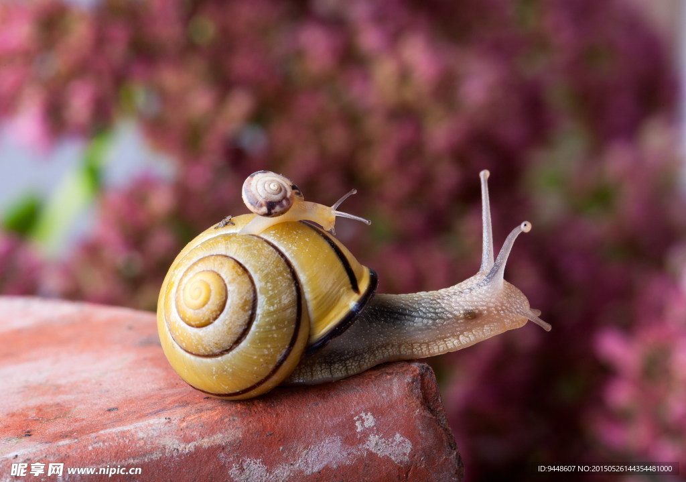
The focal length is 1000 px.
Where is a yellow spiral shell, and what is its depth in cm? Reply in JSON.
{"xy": [256, 304], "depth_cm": 9.9}
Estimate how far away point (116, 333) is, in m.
0.129
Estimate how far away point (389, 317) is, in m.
0.106
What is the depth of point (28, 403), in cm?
10.7
